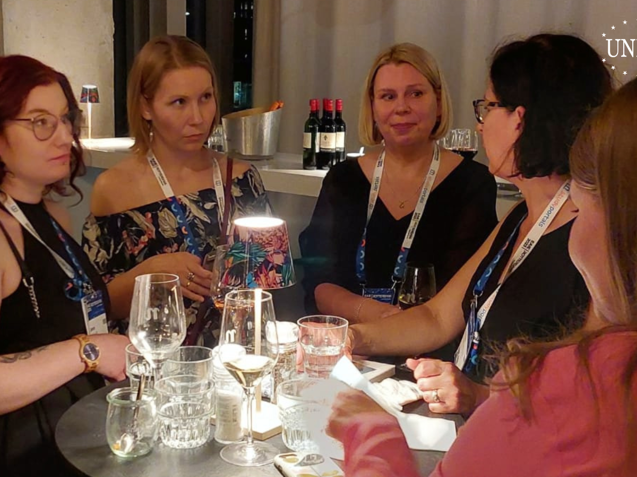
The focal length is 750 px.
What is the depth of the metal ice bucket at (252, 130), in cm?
351.4
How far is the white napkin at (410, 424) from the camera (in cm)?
139.0
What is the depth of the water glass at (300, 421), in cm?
132.0
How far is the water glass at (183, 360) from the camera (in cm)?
139.5
